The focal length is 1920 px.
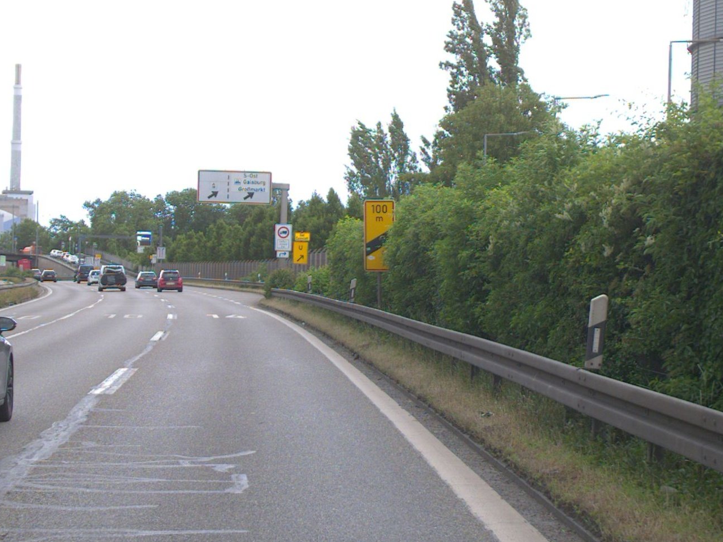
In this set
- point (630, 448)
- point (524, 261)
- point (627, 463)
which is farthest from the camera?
point (524, 261)

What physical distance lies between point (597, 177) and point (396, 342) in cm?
1530

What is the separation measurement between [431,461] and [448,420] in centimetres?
396

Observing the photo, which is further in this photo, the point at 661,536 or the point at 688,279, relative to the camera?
the point at 688,279

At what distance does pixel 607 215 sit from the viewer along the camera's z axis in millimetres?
17278

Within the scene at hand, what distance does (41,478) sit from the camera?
46.2ft

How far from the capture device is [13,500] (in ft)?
41.6

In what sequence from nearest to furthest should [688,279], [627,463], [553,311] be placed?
[627,463] → [688,279] → [553,311]

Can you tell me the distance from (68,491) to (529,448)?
3.84 m

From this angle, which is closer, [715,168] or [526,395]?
[715,168]

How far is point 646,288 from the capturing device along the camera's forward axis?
16686mm

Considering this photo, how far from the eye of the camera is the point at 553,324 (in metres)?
20.2

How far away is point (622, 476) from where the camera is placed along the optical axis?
12.6 m

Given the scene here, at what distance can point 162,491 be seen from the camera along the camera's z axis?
43.9ft

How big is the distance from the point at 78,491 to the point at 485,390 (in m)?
8.87

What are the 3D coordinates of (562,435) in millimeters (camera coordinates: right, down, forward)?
(1599, 1299, 15351)

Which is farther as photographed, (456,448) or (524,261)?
(524,261)

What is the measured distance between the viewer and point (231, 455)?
52.1 feet

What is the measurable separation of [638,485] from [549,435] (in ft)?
12.4

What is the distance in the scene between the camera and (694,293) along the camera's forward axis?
14699 mm

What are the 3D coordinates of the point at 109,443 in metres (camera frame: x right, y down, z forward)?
(-2.22, 1.51, 16.89)

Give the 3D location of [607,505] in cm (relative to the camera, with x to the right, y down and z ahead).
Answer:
(144, 137, 1134)

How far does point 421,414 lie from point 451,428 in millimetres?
1726
